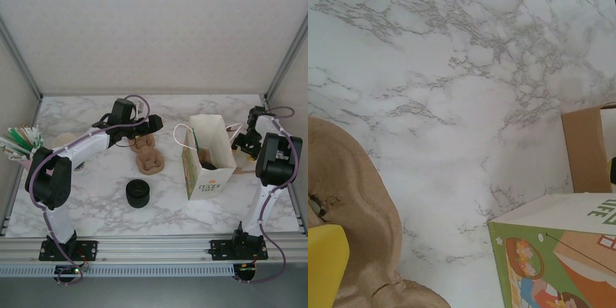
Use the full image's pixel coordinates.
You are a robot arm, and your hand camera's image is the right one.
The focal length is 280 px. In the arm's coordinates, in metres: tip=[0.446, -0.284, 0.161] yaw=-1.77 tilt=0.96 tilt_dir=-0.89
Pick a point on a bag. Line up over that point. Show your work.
Bag: at (592, 270)
Spot straight below the gripper: (390, 226)
Error right in the image ≈ 0.139 m
Error up in the image ≈ -0.036 m
Image right, in the arm's axes = (cos(yaw), sin(yaw)) = (cos(-1.77), sin(-1.77)) = (-0.198, -0.980)
Image up, in the arm's axes = (-sin(yaw), cos(yaw)) = (0.980, -0.198)
Move = error right × image right + error up × image up = 0.139 × (-0.198, -0.980) + (-0.036) × (0.980, -0.198) = (-0.063, -0.129) m
New position = tip + move = (0.446, -0.284) + (-0.063, -0.129) = (0.383, -0.413) m
Distance to move = √((-0.063)² + (-0.129)²) = 0.144 m
Lined up before moving (within 0.02 m)? 0.144 ≥ 0.02, so no
